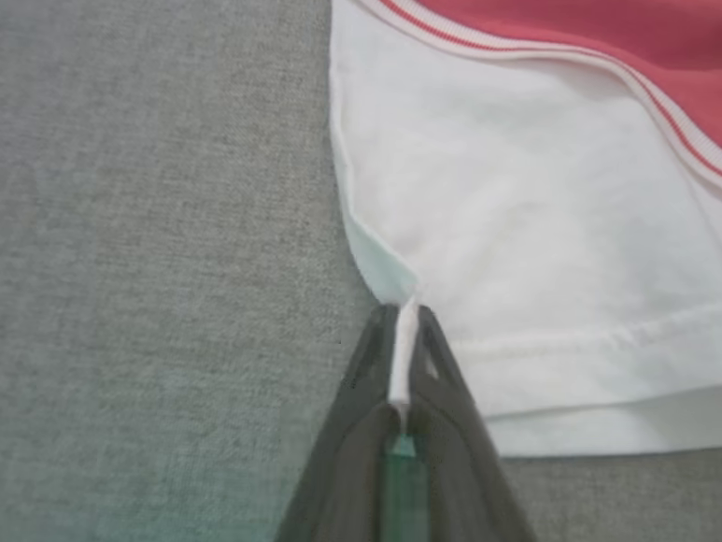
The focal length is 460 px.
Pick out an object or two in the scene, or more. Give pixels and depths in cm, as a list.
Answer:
- white sleeve (551, 206): 11.2 cm

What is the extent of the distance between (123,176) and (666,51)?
0.165 metres

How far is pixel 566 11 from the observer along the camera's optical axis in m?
0.134

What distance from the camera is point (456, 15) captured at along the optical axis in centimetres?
13.4

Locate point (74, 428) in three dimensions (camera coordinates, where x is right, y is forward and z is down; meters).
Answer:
(-0.054, 0.088, 0.030)

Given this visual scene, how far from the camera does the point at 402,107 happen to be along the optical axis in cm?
12.3

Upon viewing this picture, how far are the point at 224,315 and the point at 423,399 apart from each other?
0.047 m

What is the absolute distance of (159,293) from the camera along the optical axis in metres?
0.100

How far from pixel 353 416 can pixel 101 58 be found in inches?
4.71

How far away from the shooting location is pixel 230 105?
0.406 ft

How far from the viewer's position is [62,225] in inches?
4.12

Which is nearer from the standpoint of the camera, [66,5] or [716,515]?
[716,515]

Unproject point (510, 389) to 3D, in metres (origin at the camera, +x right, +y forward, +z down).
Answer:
(0.032, 0.096, 0.026)

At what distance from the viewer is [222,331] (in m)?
0.098

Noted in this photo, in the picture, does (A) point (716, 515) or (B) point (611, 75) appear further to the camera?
(B) point (611, 75)

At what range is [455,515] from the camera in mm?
58

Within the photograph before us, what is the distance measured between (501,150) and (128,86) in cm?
9.9

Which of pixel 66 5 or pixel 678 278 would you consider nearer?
pixel 678 278
